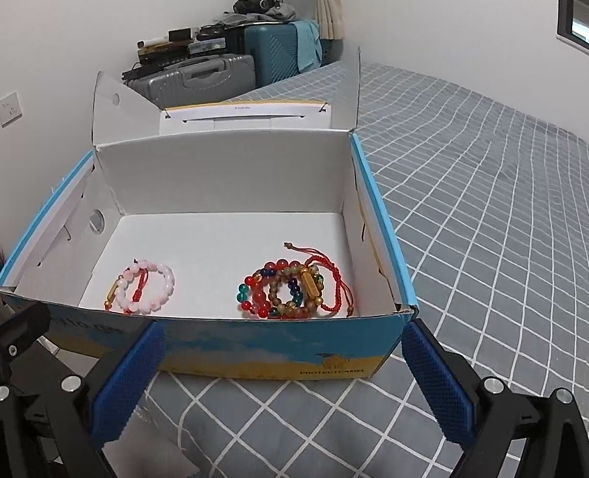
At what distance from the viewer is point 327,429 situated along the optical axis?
7.72 inches

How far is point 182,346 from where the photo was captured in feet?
0.597

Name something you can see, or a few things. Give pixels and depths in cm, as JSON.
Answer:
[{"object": "bed", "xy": [493, 227], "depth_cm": 39.4}]

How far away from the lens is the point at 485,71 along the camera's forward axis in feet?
2.748

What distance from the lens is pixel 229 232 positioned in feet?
1.197

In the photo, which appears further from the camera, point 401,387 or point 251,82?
point 251,82

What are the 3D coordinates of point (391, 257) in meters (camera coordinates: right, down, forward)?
(0.065, 0.012, 0.187)

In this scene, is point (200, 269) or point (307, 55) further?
point (307, 55)

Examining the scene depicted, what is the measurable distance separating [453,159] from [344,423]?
0.592 metres

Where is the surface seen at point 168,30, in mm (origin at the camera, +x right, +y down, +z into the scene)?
(-468, -792, 826)

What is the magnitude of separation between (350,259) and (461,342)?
15.6 centimetres

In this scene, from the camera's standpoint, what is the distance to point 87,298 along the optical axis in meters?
0.285

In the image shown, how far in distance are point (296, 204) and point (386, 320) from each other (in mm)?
249

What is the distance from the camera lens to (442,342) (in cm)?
25.1

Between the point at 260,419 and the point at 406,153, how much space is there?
1.873ft

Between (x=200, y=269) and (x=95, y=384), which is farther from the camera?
(x=200, y=269)

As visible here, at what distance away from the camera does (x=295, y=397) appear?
0.220m

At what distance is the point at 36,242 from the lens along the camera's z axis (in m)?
0.211
